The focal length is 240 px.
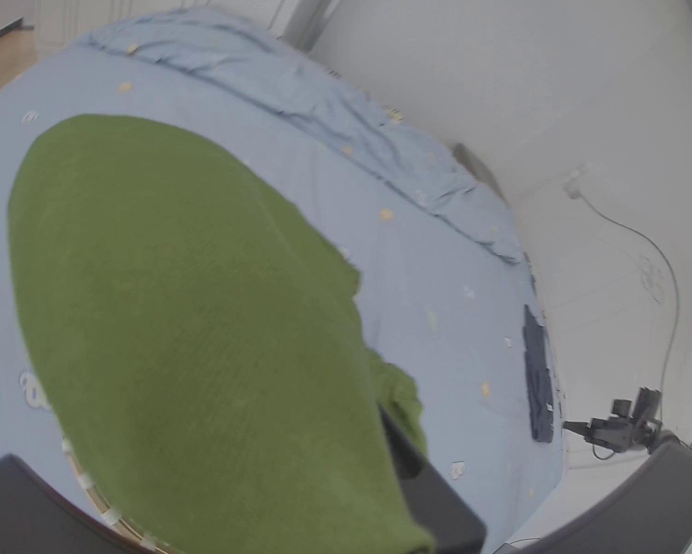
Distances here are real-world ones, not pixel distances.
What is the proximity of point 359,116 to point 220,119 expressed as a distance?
1.114 feet

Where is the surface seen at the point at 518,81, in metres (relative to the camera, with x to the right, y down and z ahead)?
(1.067, -1.173, 0.983)

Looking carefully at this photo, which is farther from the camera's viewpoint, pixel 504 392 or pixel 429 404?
pixel 504 392

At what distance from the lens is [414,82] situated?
112.9cm

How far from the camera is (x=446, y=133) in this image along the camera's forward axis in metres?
1.38

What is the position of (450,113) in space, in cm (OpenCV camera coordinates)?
(67.7, -103.3, 126.2)

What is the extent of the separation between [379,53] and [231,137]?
125.5 centimetres

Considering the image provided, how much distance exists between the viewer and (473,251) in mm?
718

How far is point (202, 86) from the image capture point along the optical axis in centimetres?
36.9

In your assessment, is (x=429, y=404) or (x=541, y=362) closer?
(x=429, y=404)

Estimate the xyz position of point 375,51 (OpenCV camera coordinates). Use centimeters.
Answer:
(17.6, -125.2, 100.4)

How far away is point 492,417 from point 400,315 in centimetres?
35.4

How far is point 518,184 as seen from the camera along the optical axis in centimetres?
132.7

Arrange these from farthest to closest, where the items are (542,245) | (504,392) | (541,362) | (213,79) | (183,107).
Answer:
1. (542,245)
2. (541,362)
3. (504,392)
4. (213,79)
5. (183,107)

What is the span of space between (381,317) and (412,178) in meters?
0.41

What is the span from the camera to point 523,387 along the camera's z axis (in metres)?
0.59

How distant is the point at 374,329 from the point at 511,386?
1.671 feet

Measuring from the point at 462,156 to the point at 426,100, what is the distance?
1.405 ft

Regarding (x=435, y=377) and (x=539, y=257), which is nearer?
(x=435, y=377)

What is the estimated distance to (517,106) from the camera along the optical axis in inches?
44.18

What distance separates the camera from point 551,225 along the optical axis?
103.4 cm

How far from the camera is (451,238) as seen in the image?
2.152 ft

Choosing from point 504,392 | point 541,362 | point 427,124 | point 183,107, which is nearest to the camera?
point 183,107
